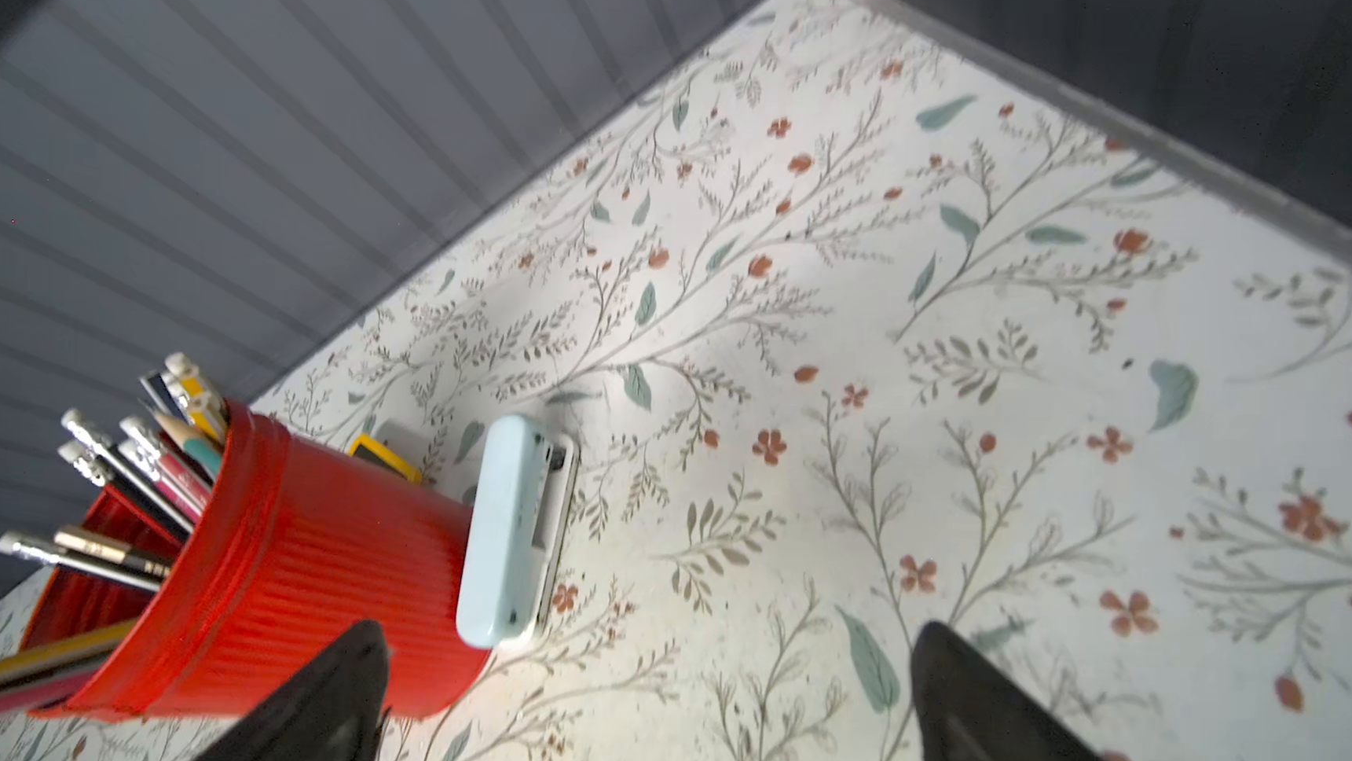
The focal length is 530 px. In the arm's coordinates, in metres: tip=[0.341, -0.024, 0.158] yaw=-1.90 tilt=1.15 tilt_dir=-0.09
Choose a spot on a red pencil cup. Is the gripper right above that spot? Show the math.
Red pencil cup: pixel (324, 544)
Going straight down, the gripper lands at: (821, 703)
Offset right in the picture ≈ -0.165 m
Offset up in the picture ≈ 0.050 m
Picture right, in the arm's axes = (cos(yaw), sin(yaw)) = (cos(-1.90), sin(-1.90)) = (-0.323, -0.946)
Picture up, in the arm's axes = (-sin(yaw), cos(yaw)) = (0.946, -0.323)
Move = offset right × picture right + offset up × picture up = -0.165 × (-0.323, -0.946) + 0.050 × (0.946, -0.323) = (0.101, 0.140) m
New position = tip + move = (0.341, -0.024) + (0.101, 0.140) = (0.442, 0.116) m
Distance to move = √(0.101² + 0.140²) = 0.173 m
Lined up (within 0.02 m)? 0.173 ≥ 0.02, so no
